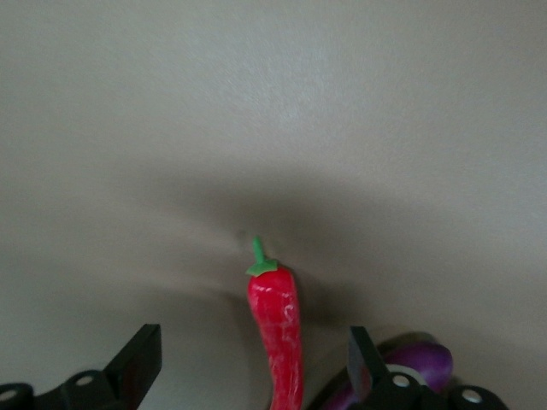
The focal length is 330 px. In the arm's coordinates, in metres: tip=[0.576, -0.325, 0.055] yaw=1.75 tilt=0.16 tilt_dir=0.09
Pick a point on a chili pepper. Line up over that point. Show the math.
Chili pepper: pixel (275, 337)
Where the gripper would land: (260, 289)
Offset right in the image: about 0.008 m
Offset up in the image: about -0.032 m
Image right, in the arm's axes = (cos(yaw), sin(yaw)) = (cos(1.75), sin(1.75)) = (-0.178, 0.984)
Image up, in the arm's axes = (-sin(yaw), cos(yaw)) = (-0.984, -0.178)
Move = offset right * image right + offset up * image up = 0.008 * (-0.178, 0.984) + (-0.032) * (-0.984, -0.178) = (0.030, 0.014) m
New position = tip + move = (0.576, -0.325) + (0.030, 0.014) = (0.606, -0.311) m
Length of the move = sqrt(0.030^2 + 0.014^2) = 0.033 m
Already lined up (within 0.02 m)? 0.033 >= 0.02, so no
